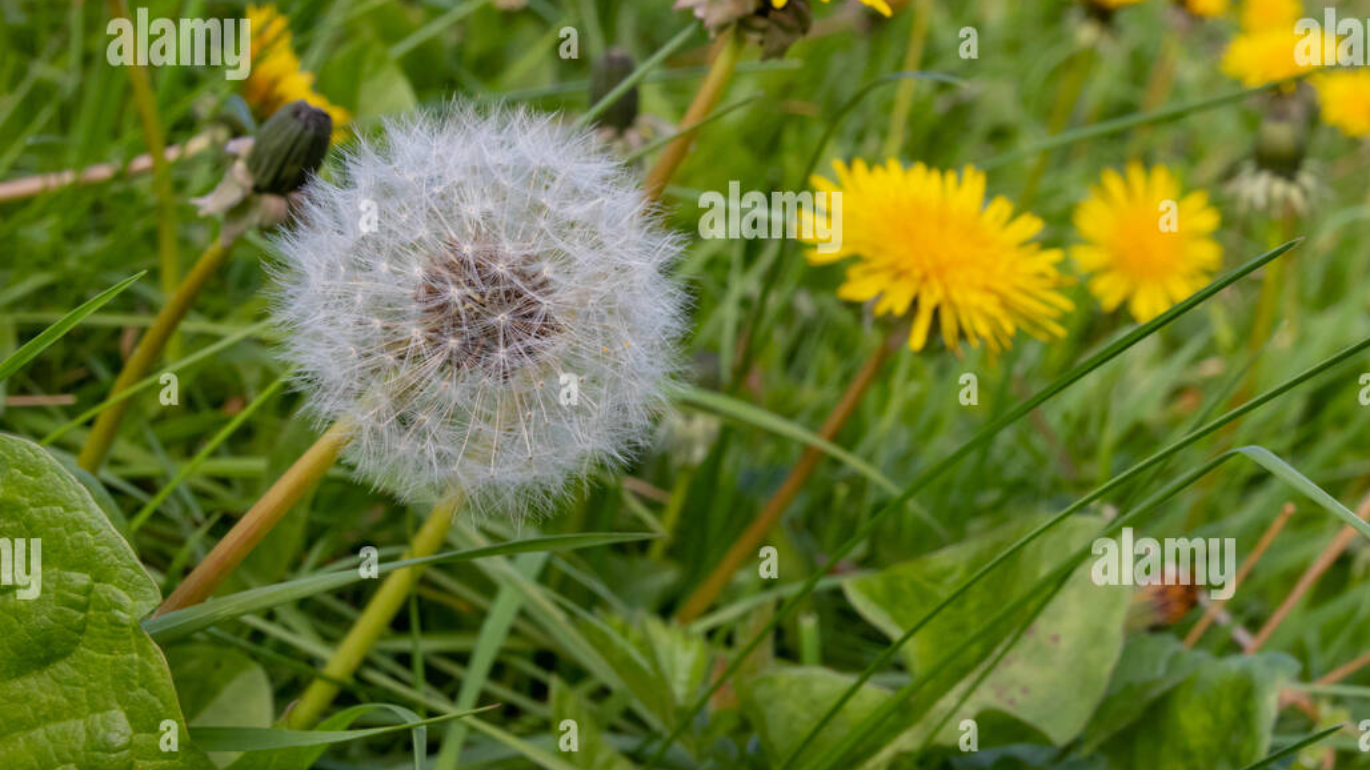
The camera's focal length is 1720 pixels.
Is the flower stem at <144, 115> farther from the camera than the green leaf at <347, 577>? Yes.
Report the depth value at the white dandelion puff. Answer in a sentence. It's roughly 21.1 cm from the lens.
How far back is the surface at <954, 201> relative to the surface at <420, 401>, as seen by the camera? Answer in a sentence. My estimate is 8.4 cm.
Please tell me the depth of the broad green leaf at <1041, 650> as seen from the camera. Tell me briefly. Approximately 27.2 cm.
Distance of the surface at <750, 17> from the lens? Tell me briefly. About 24.1 cm.
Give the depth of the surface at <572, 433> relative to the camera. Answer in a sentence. It's roughly 21.4 cm from the lens.
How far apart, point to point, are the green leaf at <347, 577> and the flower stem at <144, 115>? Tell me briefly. Close to 10.5 cm.
